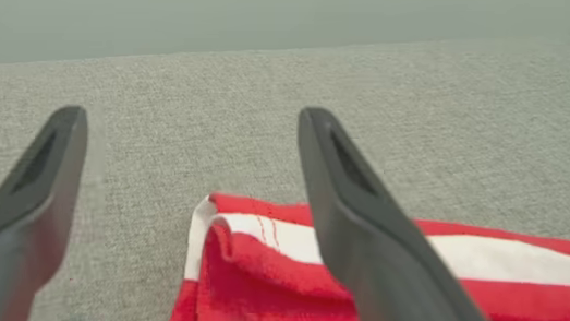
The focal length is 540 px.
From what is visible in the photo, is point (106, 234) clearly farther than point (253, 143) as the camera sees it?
No

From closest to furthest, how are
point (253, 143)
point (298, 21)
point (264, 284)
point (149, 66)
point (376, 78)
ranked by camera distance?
point (264, 284) → point (253, 143) → point (149, 66) → point (376, 78) → point (298, 21)

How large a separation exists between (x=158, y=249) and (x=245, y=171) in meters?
0.05

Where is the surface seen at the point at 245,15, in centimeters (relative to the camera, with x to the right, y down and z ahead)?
(-4.2, -16.0, 58.6)

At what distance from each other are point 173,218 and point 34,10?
398 mm

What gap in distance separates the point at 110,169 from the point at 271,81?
0.09 m

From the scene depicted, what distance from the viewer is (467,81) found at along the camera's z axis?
28.6 cm

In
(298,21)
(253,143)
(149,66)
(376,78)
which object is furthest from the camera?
(298,21)

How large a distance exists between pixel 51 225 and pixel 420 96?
0.22 metres

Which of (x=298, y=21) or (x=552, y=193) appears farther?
(x=298, y=21)

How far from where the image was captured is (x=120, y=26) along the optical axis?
531 mm

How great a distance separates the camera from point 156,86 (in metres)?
0.22

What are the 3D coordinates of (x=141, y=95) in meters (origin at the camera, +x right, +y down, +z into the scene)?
(-0.059, -0.027, 0.215)

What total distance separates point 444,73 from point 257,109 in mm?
111

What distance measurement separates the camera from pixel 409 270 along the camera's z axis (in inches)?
2.91

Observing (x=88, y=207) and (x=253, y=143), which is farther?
(x=253, y=143)

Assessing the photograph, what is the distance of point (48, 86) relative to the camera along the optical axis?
0.20 meters

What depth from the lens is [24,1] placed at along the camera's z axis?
465mm

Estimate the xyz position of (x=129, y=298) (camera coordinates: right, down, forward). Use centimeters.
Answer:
(-4.4, 4.0, 15.2)

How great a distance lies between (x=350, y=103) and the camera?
248 mm

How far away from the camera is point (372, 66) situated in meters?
0.28

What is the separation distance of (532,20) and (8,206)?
2.712 ft

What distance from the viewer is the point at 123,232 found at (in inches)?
6.53
